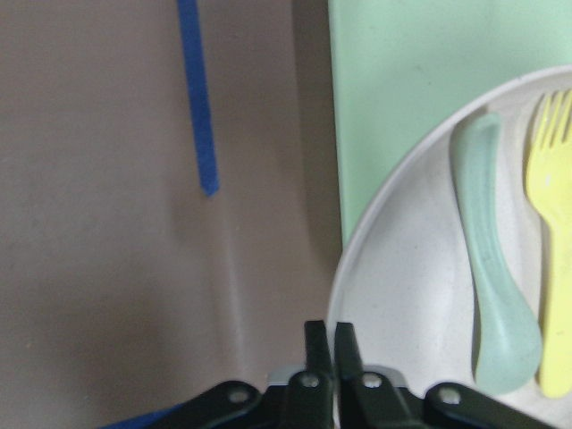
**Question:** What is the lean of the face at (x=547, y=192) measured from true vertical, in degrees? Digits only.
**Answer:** 81

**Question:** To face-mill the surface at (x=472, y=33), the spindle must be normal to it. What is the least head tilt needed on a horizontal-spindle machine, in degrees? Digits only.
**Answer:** 88

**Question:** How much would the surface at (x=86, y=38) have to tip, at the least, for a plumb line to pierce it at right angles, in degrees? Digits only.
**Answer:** 0

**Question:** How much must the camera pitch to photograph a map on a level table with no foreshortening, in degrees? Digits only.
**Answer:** 21

